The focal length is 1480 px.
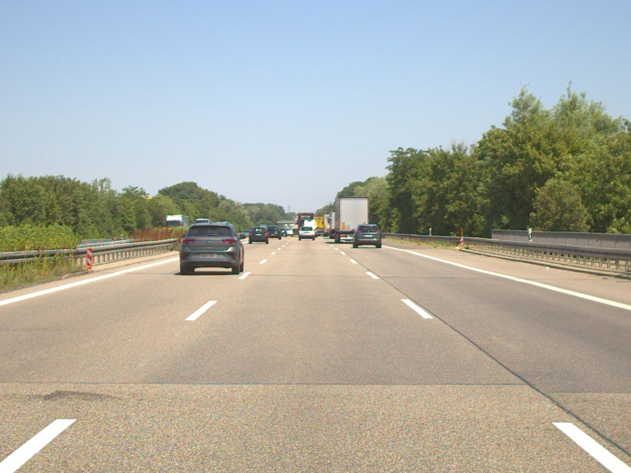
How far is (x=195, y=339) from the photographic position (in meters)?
19.6

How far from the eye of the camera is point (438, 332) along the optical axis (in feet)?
68.0

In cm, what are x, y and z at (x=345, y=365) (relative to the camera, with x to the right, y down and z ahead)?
(33, 139, 1604)

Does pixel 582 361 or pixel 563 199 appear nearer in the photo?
pixel 582 361

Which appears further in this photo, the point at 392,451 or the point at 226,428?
the point at 226,428

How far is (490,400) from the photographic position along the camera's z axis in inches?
509

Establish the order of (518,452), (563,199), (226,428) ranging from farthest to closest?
(563,199)
(226,428)
(518,452)

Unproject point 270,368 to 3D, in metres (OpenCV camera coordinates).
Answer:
(-0.48, 1.40, 15.87)

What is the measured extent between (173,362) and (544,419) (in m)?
5.80

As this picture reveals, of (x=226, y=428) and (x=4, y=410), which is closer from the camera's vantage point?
(x=226, y=428)

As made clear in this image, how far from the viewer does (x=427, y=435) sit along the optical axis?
35.6ft

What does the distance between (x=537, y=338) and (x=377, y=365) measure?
14.1ft

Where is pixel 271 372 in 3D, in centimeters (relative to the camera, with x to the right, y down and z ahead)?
(-46, 140, 1539)

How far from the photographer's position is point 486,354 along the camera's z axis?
1749 centimetres

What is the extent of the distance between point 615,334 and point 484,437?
1023 centimetres

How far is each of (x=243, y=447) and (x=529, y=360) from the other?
7.32 m

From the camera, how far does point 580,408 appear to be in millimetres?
12558

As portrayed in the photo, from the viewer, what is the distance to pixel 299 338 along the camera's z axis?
19786 mm

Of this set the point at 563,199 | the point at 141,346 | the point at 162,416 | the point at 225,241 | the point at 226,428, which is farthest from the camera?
the point at 563,199

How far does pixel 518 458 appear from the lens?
9.73 meters

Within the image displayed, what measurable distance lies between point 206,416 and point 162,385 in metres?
2.30

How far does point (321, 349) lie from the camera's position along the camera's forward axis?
59.3ft

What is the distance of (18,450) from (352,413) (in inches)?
120
